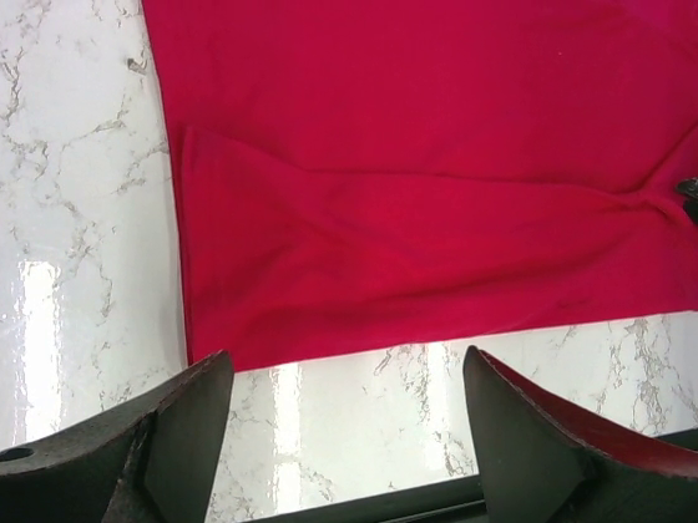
lateral correction for the crimson cloth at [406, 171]:
right
camera-to-crimson cloth distance:
14 in
